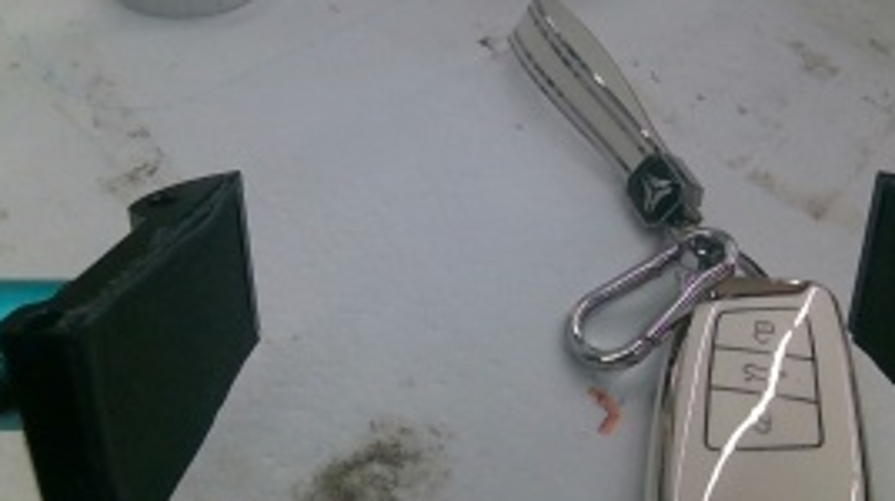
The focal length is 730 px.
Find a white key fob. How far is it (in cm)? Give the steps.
Pixel: (756, 482)
Edges: (652, 435), (859, 435)
Size in pixels = 859 - 652 = 207 px
True size ~ 4.0 cm
Depth = focal length * true size / size in pixels = 730 * 4.0 / 207 = 14.1 cm
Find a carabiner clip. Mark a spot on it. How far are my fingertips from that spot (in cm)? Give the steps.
Where the fingertips would meet: at (549, 248), depth ~ 11.4 cm
Carabiner clip: at (706, 255), depth ~ 17.4 cm
Ahead = object depth - fingertip depth = 17.4 - 11.4 = 6.0 cm
Right of the fingertips ~ 4.3 cm
Down from the fingertips ~ 0.6 cm
Distance = sqrt(ahead**2 + right**2 + down**2) = sqrt(6.0**2 + 4.3**2 + 0.6**2) = 7.4 cm
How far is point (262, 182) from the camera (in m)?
0.203
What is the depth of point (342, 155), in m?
0.212
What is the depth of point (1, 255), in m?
0.180
